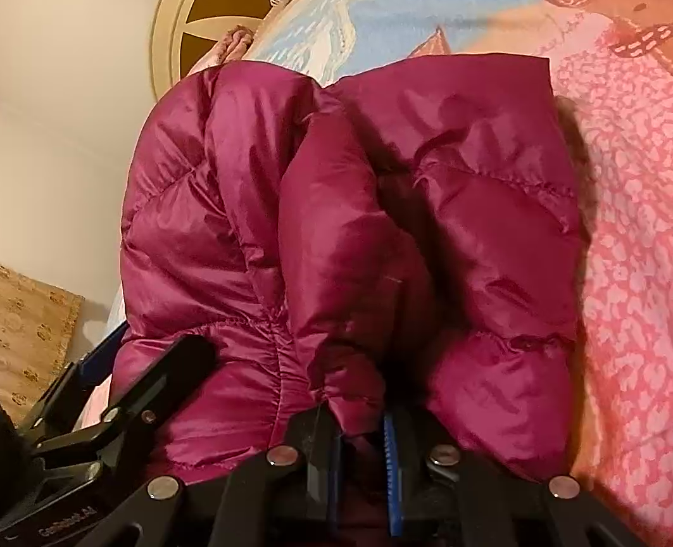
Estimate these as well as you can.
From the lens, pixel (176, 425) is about eleven centimetres away.
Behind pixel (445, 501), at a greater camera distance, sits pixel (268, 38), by ninety-one centimetres.
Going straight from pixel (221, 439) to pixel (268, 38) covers one hundred fifteen centimetres.
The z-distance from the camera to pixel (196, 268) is thirteen centimetres.
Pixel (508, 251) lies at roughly ten centimetres from the camera.
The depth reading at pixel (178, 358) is twelve centimetres.
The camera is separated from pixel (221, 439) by eleven centimetres.
